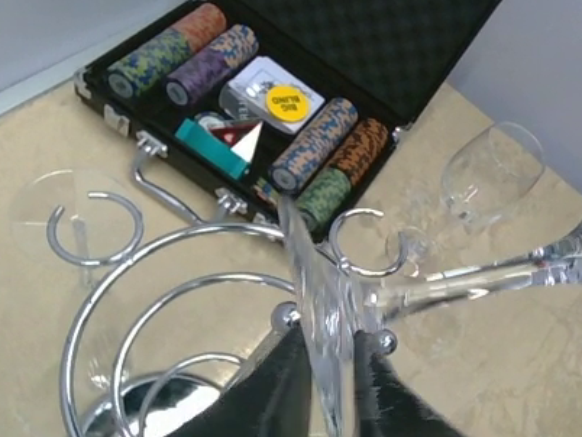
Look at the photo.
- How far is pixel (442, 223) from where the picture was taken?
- ~0.672 m.
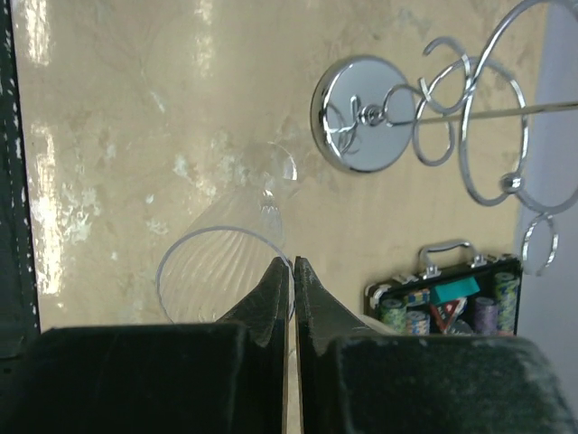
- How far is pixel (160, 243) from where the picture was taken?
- ~0.390 m.
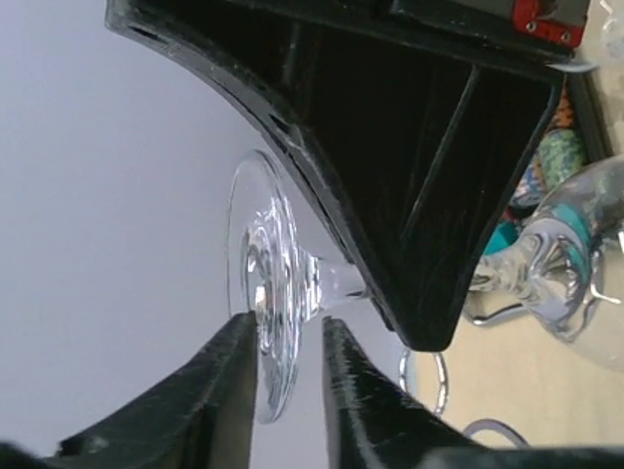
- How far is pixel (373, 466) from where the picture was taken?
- ~0.060 m.
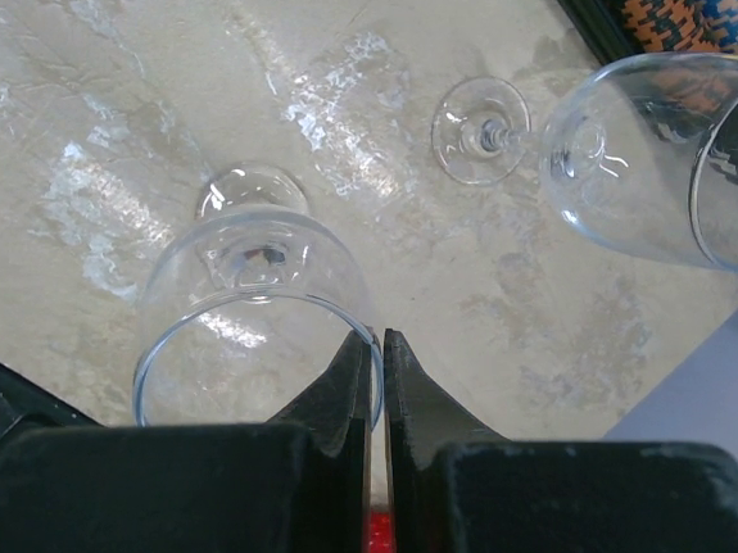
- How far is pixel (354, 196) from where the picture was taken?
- ~0.320 m.
